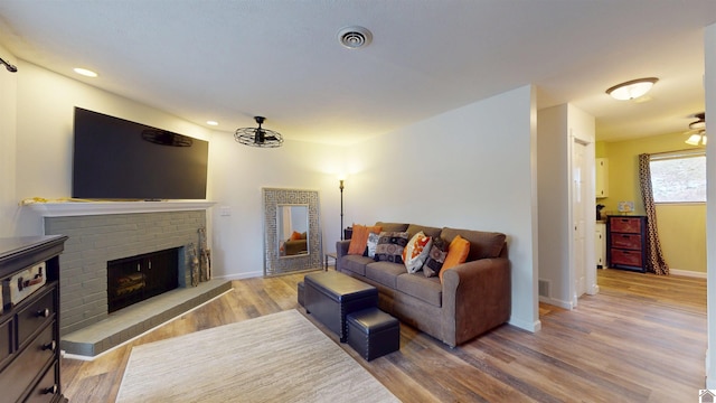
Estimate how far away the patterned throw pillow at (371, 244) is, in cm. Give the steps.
Edge pixels: (374, 232), (369, 257)
Actual size ≈ 35.8 cm
Size in the image = √((374 - 369)² + (257 - 232)²) = 25 px
Focal length ≈ 270 px
Depth = focal length × actual size / size in the image = 270 × 35.8 / 25 = 386.6 cm
